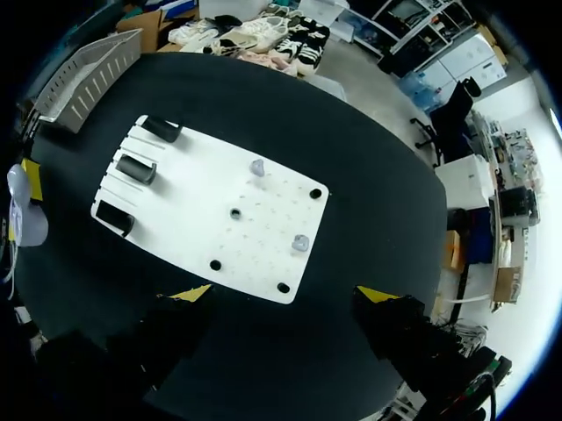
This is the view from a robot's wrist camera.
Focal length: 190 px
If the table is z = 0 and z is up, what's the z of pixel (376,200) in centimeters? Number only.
0
